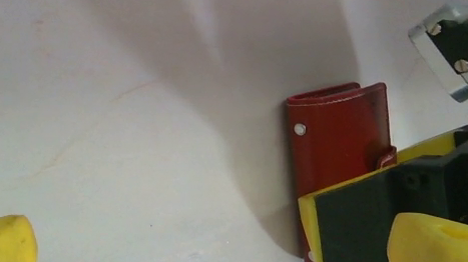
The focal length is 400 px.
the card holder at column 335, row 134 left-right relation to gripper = Right.
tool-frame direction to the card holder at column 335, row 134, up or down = Down.
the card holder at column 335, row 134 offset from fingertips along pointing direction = 0.112 metres.
